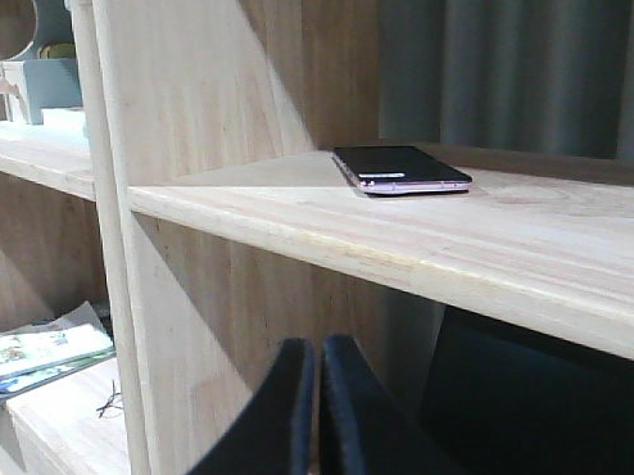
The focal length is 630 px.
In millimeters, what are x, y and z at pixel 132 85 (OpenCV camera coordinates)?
(-131, -109, 450)

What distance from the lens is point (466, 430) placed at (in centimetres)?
57.3

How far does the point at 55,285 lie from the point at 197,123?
68.2 cm

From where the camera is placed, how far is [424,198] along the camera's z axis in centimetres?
41.7

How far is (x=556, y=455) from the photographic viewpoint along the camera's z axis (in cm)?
51.8

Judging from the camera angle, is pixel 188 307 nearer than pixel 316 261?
No

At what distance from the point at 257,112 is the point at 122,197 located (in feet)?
0.46

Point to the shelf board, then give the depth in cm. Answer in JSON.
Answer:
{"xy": [507, 239], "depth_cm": 32.9}

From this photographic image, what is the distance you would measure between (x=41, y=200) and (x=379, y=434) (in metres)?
1.05

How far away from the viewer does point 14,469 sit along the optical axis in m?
0.87

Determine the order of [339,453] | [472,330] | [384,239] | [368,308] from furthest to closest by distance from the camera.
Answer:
1. [368,308]
2. [472,330]
3. [384,239]
4. [339,453]

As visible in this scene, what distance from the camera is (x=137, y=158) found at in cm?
46.4

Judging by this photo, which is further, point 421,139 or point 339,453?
point 421,139

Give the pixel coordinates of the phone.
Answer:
(401, 170)

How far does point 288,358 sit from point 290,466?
0.03 meters

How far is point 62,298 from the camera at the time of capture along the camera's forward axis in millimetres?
1070

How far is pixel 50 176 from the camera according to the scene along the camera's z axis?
55.3 cm

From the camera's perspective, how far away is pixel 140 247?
481 millimetres

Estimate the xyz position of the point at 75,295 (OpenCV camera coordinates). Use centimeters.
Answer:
(-41.2, 9.9, 108.2)
